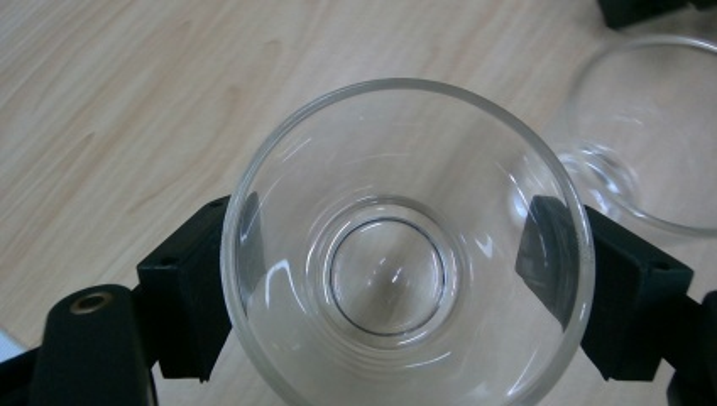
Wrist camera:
Question: With the spot at (197, 268) as zero, what's the depth of the spot at (604, 161) (centimeters)?
Answer: ~13.1 cm.

Question: is the wooden table at (127, 102) further away than 10 cm from cam
Write skip for anything that's not in the picture.
Answer: Yes.

Question: Need the farther of the spot at (186, 39) and the spot at (624, 335) from the camera.
Answer: The spot at (186, 39).

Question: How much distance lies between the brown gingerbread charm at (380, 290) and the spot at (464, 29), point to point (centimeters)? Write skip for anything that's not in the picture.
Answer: skip

